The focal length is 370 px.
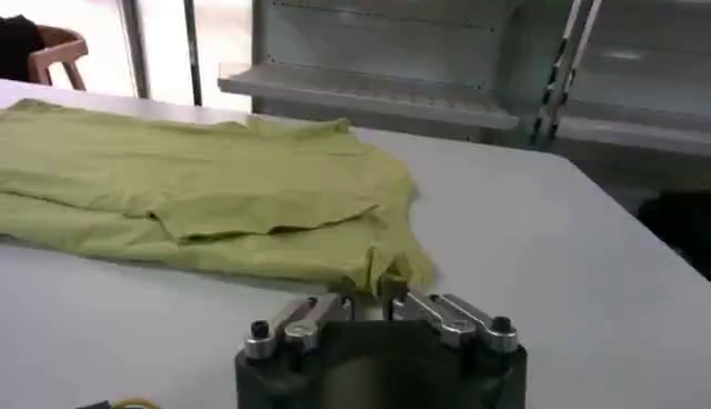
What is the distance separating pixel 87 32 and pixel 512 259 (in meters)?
2.205

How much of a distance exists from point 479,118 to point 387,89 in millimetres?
320

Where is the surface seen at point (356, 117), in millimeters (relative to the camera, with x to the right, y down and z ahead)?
(-15, -368, 1438)

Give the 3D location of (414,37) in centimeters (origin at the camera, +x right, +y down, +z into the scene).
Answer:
(19.7, -62.5, 131.7)

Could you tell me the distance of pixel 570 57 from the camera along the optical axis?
882 mm

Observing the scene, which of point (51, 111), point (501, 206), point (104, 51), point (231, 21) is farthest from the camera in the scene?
point (104, 51)

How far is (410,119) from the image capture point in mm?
1406

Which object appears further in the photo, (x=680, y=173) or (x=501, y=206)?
(x=680, y=173)

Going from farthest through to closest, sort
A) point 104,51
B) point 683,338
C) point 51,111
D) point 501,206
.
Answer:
1. point 104,51
2. point 51,111
3. point 501,206
4. point 683,338

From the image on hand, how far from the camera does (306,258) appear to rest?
10.13 inches

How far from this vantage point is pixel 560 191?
1.442ft

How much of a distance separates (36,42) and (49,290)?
1.963 metres

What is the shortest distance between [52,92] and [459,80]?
1.199 meters

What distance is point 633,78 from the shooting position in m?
1.293

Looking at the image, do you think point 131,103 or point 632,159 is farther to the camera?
point 632,159

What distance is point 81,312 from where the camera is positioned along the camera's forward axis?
7.95 inches

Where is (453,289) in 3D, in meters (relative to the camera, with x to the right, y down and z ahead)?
(0.065, 0.054, 0.257)

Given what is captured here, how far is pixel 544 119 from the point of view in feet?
3.141

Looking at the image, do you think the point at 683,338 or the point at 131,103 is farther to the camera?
the point at 131,103

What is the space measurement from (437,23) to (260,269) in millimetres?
1299

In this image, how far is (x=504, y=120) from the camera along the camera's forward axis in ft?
3.485

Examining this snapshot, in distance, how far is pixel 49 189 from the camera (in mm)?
312
